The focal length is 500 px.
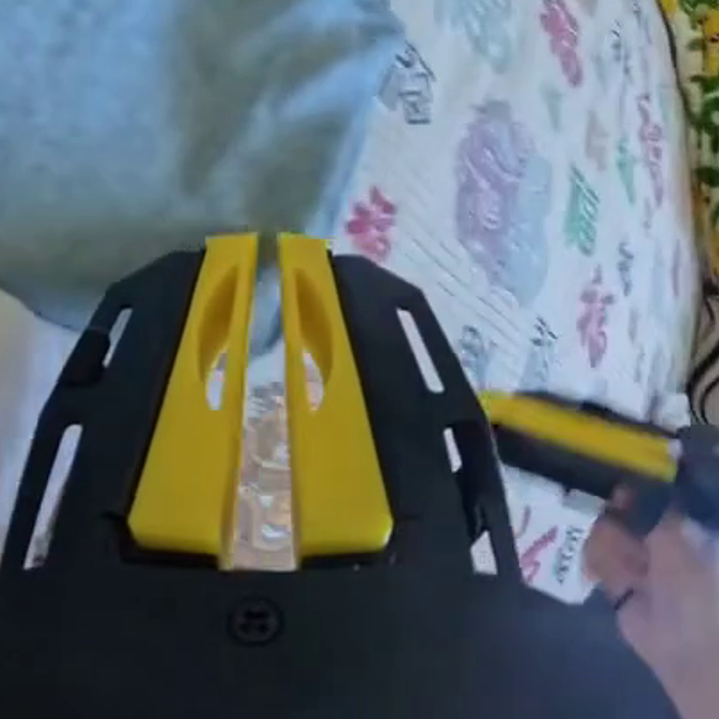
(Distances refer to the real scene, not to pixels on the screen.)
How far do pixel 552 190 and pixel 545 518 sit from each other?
0.41 m

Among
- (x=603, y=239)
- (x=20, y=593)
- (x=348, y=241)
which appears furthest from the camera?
(x=603, y=239)

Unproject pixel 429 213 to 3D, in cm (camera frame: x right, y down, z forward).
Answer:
(5.9, -11.6, 39.7)

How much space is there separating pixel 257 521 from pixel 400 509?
281 mm

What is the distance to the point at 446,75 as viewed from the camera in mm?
396

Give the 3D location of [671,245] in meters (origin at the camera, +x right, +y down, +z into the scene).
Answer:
(0.713, -0.212, 1.012)

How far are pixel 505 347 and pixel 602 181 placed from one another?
34.8 cm

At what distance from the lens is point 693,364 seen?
1316 mm

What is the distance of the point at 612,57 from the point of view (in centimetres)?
71.2

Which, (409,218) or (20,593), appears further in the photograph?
(409,218)

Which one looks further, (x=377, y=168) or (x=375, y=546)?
(x=377, y=168)

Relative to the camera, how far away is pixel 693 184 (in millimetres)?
1232

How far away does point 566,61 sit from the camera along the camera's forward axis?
57.5 cm

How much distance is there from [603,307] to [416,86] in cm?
46.5

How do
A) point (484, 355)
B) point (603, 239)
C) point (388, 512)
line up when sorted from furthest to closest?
point (603, 239) → point (484, 355) → point (388, 512)

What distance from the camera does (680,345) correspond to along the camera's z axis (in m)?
1.17

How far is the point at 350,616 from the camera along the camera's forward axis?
0.06m

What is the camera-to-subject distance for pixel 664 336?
100.8 cm

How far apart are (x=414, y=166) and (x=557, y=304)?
0.962 feet

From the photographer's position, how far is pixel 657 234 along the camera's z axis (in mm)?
904

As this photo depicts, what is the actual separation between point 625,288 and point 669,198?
17.12 inches

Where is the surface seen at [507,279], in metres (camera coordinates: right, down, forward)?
(0.151, -0.075, 0.497)

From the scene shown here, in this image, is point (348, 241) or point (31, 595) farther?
point (348, 241)
